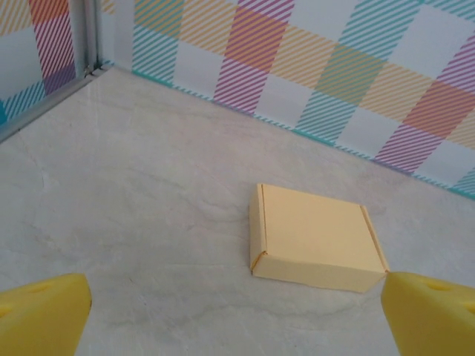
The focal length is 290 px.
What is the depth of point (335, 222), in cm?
35.7
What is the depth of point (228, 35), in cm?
50.3
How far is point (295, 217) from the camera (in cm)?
34.5
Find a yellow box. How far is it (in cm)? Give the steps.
Pixel: (315, 236)
Edge pixels: (249, 228), (381, 252)
Apparent span = sqrt((381 - 249)**2 + (252 - 228)**2) = 134 px
Physical span ~ 15.8 cm
Depth = focal length * physical span / apparent span = 290 * 15.8 / 134 = 34.2 cm
